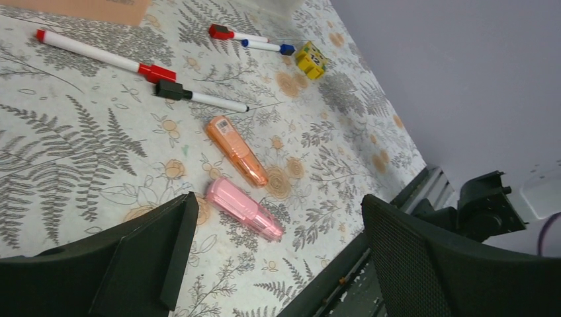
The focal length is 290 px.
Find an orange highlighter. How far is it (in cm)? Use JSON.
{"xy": [223, 133], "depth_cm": 28.3}
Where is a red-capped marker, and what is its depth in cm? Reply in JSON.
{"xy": [155, 72], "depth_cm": 26.2}
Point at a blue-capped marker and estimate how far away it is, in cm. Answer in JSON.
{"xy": [285, 49], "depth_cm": 44.5}
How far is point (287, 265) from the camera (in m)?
0.282
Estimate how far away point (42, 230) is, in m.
0.172
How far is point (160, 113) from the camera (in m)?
0.261
